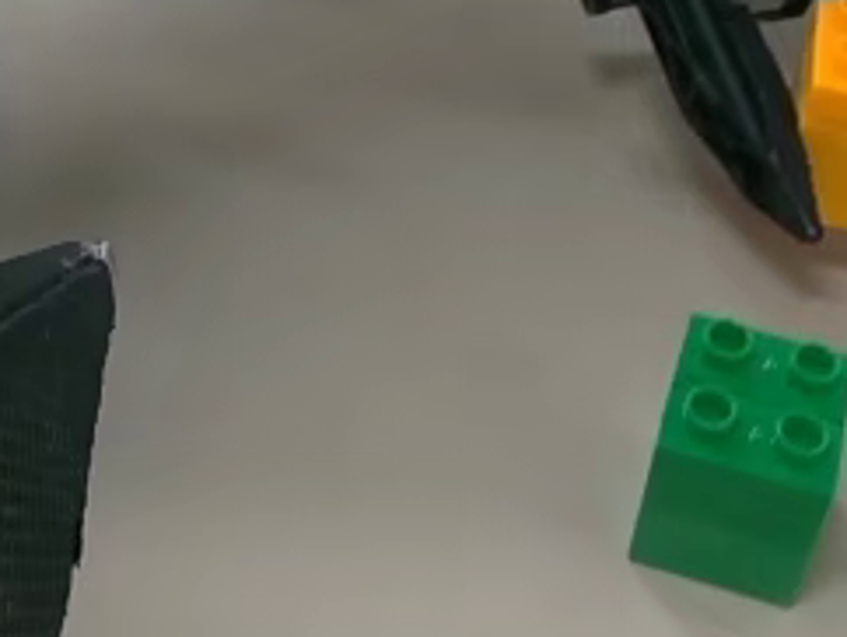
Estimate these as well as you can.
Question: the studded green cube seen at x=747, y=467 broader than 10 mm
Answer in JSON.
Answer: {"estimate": true}

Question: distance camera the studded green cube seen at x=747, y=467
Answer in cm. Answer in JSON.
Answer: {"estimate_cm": 22.7}

